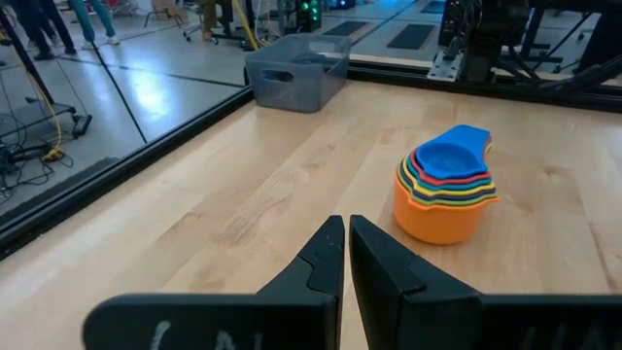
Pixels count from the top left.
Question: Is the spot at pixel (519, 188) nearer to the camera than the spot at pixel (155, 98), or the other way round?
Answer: spot at pixel (519, 188)

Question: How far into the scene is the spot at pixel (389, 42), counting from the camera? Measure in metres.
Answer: 3.9

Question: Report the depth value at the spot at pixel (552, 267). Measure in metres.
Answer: 0.3

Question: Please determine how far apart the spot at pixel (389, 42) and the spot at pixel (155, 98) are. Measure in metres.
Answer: 2.8

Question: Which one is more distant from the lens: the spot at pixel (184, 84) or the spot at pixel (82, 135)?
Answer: spot at pixel (184, 84)

